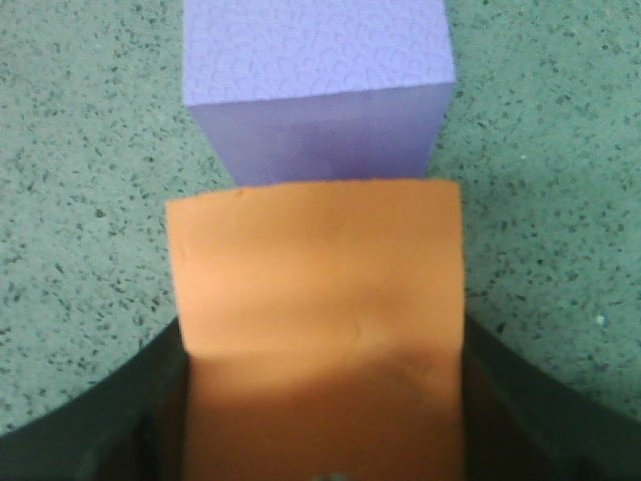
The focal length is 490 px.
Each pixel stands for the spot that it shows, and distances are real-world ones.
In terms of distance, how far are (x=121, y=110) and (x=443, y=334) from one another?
0.469ft

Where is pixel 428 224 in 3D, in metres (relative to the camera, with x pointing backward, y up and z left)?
(-0.091, -0.001, -0.020)

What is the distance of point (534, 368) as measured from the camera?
84 mm

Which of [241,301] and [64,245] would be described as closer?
[241,301]

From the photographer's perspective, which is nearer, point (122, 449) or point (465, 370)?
point (122, 449)

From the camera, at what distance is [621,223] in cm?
15.4

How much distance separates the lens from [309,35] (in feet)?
0.368

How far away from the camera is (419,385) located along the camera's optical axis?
9.0 cm

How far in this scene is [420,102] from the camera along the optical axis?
0.114m

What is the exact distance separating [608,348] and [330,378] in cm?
9.9

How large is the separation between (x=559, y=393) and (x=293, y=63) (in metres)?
0.082

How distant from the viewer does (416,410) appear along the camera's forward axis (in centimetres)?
9.0

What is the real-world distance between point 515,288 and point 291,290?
0.089m

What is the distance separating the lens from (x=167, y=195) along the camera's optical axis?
6.62 inches

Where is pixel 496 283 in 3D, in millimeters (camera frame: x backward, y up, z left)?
(-151, -20, -54)

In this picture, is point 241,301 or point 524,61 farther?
point 524,61

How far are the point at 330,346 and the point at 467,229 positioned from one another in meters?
0.083

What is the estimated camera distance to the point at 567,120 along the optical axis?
0.542ft

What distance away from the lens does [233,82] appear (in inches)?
4.34

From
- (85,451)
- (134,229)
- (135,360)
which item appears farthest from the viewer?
(134,229)

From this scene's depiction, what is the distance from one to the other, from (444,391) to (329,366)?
2.2 cm

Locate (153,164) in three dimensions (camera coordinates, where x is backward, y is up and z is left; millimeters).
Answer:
(-172, 19, 58)

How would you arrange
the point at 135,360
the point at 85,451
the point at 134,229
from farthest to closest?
1. the point at 134,229
2. the point at 135,360
3. the point at 85,451
